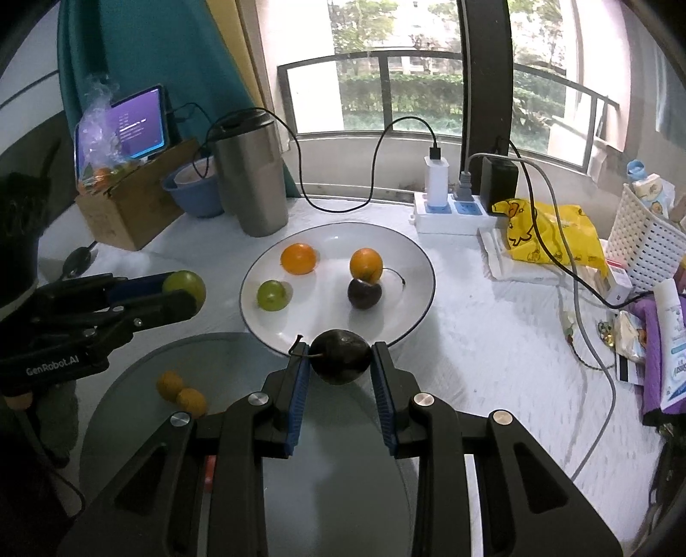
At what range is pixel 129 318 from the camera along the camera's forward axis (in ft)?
0.34

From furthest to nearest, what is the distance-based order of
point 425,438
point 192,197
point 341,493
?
point 192,197
point 341,493
point 425,438

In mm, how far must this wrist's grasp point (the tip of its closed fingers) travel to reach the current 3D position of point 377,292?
98

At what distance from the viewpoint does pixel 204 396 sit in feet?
0.60

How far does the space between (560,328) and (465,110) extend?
0.35 metres

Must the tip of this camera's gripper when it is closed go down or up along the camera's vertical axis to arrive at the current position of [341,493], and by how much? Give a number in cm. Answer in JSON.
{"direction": "down", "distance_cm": 9.6}

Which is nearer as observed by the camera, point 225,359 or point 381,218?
point 225,359

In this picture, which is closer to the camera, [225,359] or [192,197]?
[225,359]

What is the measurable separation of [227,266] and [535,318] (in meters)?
0.35

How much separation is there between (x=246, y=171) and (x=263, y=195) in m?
0.04

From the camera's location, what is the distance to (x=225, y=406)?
6.94 inches

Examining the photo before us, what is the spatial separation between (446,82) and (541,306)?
5.675ft

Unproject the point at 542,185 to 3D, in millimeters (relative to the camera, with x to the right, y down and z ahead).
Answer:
(1341, -621, 1278)

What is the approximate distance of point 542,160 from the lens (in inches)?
50.68

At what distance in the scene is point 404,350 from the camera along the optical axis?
20.1 centimetres

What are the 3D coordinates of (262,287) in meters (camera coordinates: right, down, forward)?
(-0.070, 0.007, 0.234)

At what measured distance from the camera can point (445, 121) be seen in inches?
57.26

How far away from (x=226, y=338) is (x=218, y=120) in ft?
0.90

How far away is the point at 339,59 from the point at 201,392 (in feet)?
6.47

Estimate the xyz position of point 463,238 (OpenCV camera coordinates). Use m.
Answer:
(0.155, -0.051, 0.300)

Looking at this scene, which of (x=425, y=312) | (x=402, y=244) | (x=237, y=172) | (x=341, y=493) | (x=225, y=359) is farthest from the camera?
(x=237, y=172)

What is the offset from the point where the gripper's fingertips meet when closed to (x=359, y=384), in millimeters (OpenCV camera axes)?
(14, 41, 55)

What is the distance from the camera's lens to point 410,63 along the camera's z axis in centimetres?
122.1

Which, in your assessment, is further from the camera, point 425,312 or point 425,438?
point 425,312

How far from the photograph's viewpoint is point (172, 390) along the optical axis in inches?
6.58

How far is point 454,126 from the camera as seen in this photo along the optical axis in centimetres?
146.3

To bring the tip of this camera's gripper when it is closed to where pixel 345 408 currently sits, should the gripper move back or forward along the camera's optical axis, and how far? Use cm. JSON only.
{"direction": "forward", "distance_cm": 4.1}
